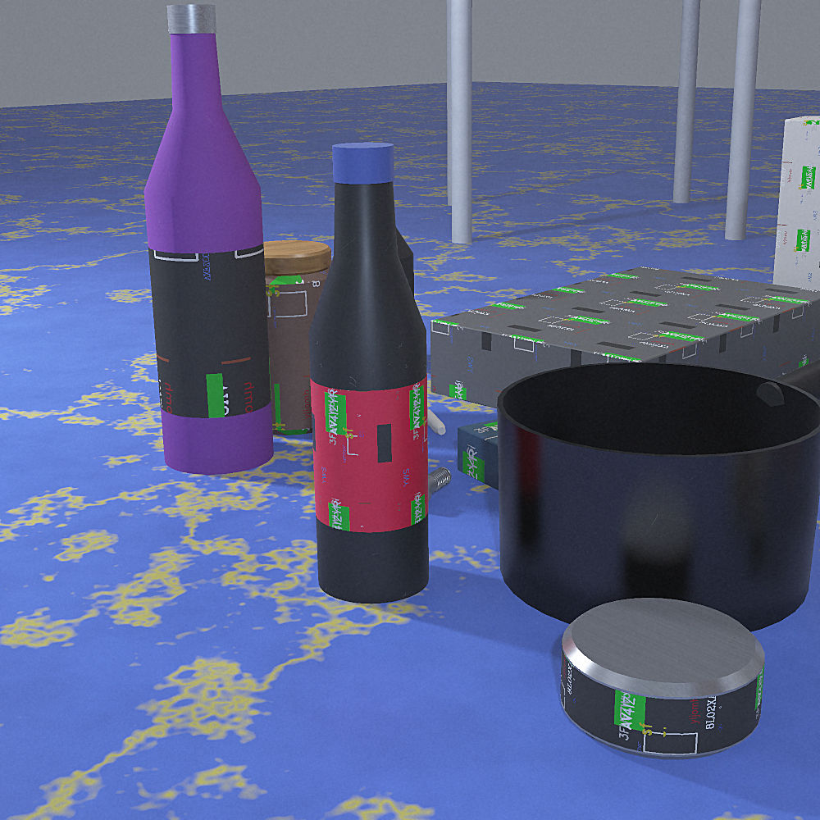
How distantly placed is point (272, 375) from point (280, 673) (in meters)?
0.353

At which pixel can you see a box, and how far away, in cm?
[626, 330], 95.1 cm

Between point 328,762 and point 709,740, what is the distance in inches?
6.07

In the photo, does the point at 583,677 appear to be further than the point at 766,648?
No

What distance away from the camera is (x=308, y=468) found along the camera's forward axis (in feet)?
2.753

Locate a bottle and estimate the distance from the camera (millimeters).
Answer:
[369, 396], 607 millimeters

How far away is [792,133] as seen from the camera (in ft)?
3.544

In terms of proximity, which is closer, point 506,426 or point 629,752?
point 629,752

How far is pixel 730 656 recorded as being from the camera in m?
0.510

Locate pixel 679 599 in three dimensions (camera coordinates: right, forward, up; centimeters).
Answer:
(12.9, 59.0, -9.0)

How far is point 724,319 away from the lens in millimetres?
981

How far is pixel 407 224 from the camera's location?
1.884 meters

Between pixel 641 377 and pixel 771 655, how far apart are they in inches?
7.94

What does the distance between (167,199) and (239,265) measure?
61mm

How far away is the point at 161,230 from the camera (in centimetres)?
78.9

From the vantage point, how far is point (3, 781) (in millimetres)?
492

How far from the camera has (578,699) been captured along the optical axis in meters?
0.514

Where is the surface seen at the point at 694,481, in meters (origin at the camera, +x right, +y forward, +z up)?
(0.132, 0.571, -0.033)

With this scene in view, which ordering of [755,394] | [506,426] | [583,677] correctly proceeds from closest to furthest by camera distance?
[583,677] → [506,426] → [755,394]
